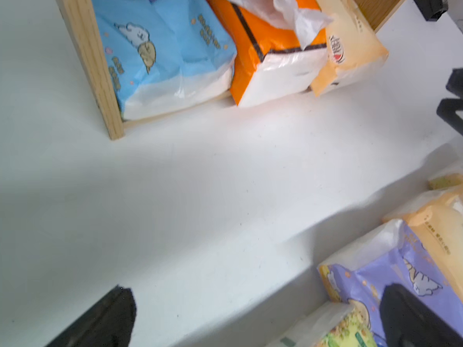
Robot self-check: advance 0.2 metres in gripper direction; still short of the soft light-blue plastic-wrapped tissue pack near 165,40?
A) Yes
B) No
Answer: B)
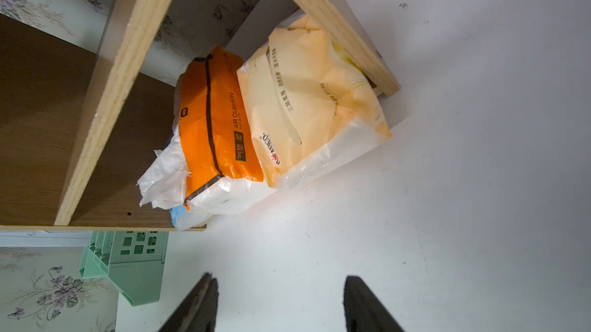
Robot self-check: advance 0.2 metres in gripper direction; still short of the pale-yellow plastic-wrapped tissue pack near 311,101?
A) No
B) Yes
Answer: A)
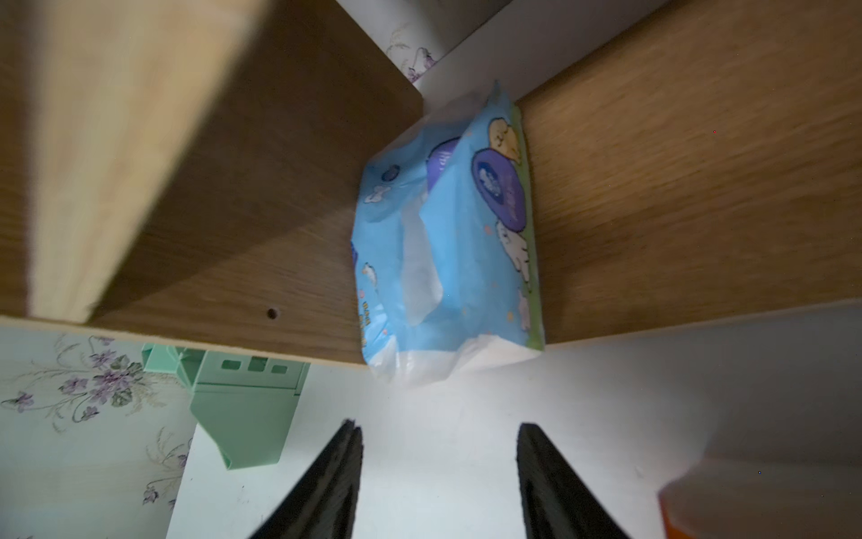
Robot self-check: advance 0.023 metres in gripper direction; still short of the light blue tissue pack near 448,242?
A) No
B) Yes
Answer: B)
